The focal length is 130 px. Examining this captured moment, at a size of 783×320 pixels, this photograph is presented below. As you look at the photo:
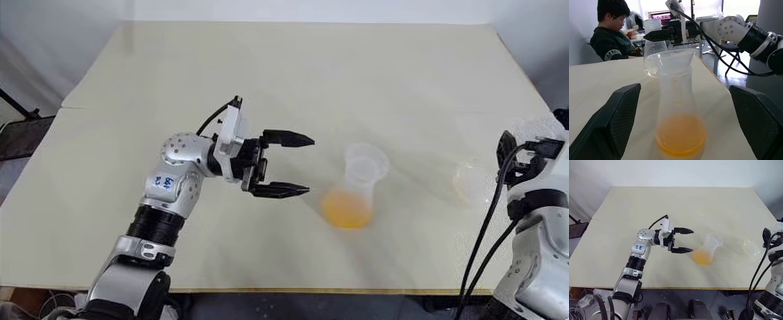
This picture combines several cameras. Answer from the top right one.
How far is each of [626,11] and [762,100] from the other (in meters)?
1.10

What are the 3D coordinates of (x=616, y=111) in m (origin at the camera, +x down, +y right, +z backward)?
(0.014, -0.028, -0.061)

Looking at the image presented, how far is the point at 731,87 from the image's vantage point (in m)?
0.10

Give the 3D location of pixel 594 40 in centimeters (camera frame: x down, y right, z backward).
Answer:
(-28.3, -54.9, -89.2)

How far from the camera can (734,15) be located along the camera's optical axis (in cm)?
29.5

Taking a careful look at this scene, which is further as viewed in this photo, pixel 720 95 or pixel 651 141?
pixel 720 95

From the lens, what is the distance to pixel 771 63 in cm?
29.1

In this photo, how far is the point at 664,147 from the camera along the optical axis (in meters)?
0.21

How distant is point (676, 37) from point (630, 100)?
0.902 ft

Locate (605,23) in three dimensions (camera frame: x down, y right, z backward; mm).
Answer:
(-419, -508, -947)

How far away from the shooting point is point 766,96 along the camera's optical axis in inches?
2.72

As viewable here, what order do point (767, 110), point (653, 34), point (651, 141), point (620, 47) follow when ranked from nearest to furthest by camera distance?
point (767, 110) → point (651, 141) → point (653, 34) → point (620, 47)

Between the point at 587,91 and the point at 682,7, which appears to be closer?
the point at 682,7

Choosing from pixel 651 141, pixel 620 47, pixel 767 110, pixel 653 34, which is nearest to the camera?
pixel 767 110

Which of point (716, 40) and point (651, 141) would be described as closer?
point (651, 141)

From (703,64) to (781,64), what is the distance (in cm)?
28.7

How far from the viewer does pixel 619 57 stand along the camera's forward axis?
0.89 meters

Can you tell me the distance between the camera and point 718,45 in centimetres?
34.2

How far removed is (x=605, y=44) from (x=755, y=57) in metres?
0.90

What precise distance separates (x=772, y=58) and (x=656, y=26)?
27.8 cm

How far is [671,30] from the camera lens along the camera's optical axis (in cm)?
31.3

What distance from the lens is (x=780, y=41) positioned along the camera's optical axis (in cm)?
28.6

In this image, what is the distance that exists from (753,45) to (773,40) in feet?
0.13
